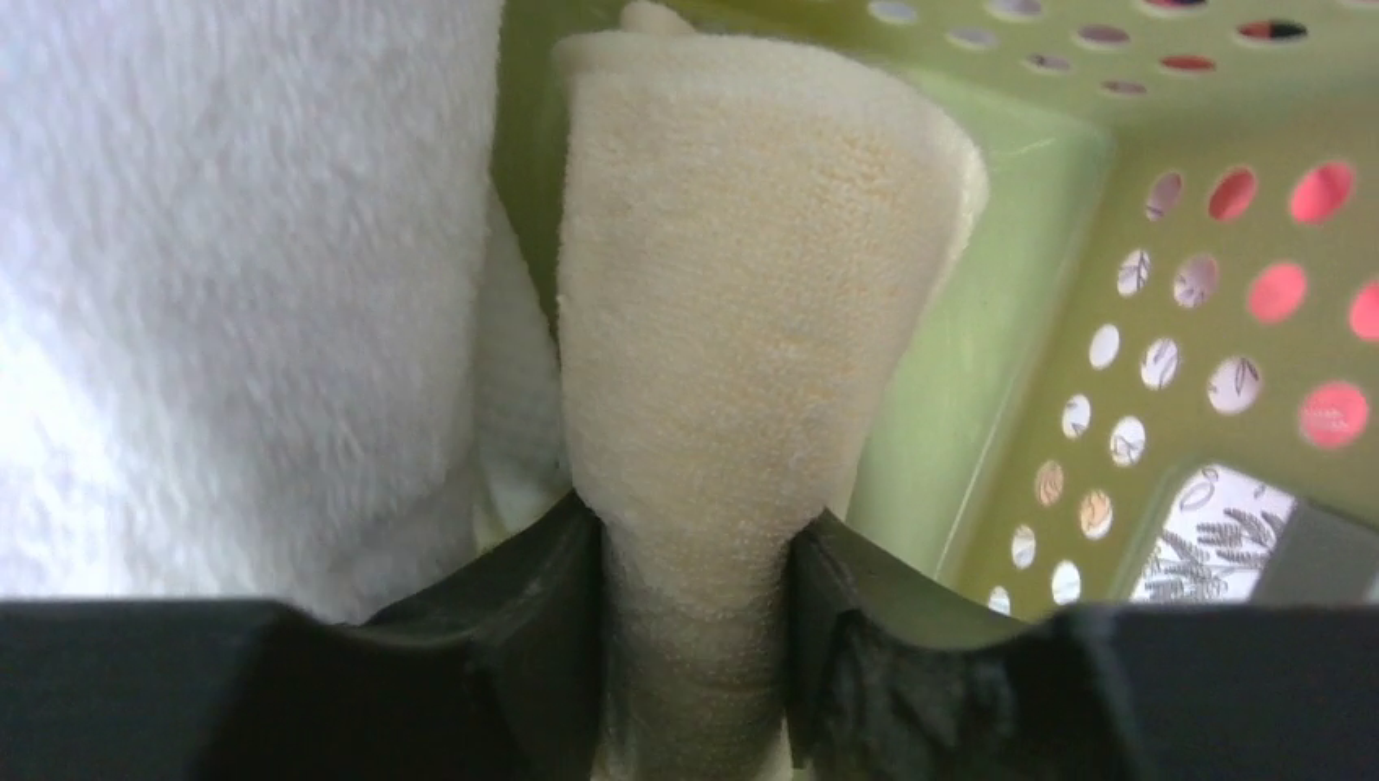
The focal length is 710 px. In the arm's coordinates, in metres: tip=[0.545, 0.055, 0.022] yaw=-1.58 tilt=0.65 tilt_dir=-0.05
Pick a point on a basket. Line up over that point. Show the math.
Basket: at (1117, 435)
Where the gripper would land: (691, 481)
Gap right in the image: about 0.082 m
Gap up in the image: about 0.014 m
Image right, in the arm's axes = (cos(yaw), sin(yaw)) = (cos(-1.58), sin(-1.58)) = (-0.009, -1.000)
Image up, in the arm's axes = (-sin(yaw), cos(yaw)) = (1.000, -0.009)
Move = gap right * image right + gap up * image up = 0.082 * (-0.009, -1.000) + 0.014 * (1.000, -0.009) = (0.013, -0.082) m
New position = tip + move = (0.545, 0.055) + (0.013, -0.082) = (0.558, -0.027) m
Distance to move = sqrt(0.013^2 + (-0.082)^2) = 0.083 m
Already lined up (within 0.02 m)? 0.083 >= 0.02, so no
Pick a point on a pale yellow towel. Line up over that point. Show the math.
Pale yellow towel: at (778, 179)
Where the gripper would land: (691, 481)
Gap right in the image: about 0.010 m
Gap up in the image: about 0.058 m
Image right, in the arm's axes = (cos(yaw), sin(yaw)) = (cos(-1.58), sin(-1.58)) = (-0.009, -1.000)
Image up, in the arm's axes = (-sin(yaw), cos(yaw)) = (1.000, -0.009)
Move = gap right * image right + gap up * image up = 0.010 * (-0.009, -1.000) + 0.058 * (1.000, -0.009) = (0.058, -0.011) m
New position = tip + move = (0.545, 0.055) + (0.058, -0.011) = (0.603, 0.044) m
Distance to move = sqrt(0.058^2 + (-0.011)^2) = 0.059 m
Already lined up (within 0.02 m)? 0.059 >= 0.02, so no
